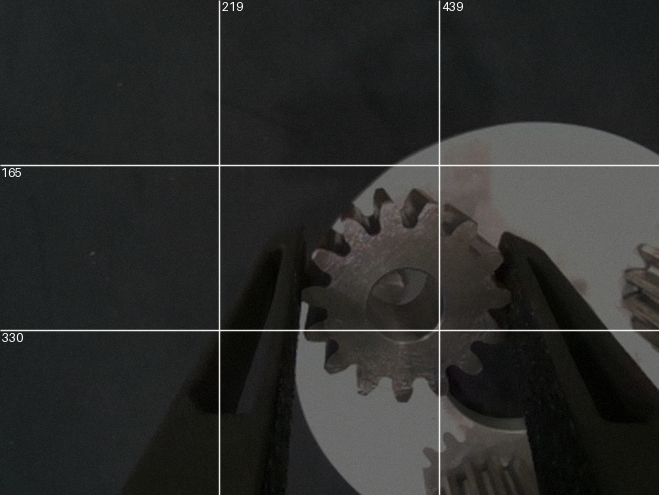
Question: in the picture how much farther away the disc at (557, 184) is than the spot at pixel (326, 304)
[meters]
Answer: 0.039 metres.

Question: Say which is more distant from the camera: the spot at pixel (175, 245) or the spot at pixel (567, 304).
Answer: The spot at pixel (175, 245).

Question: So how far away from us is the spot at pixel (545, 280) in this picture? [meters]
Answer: 0.101 metres.

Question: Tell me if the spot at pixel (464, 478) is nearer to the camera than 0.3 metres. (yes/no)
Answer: Yes.

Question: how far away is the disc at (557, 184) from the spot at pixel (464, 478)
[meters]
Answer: 0.096 metres.

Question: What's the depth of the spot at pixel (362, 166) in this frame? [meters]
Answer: 0.161 metres.

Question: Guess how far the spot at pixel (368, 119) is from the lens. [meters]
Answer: 0.158 metres.

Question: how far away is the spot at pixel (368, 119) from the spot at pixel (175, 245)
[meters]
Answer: 0.068 metres.

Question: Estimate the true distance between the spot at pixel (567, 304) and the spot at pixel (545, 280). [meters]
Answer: 0.007 metres.

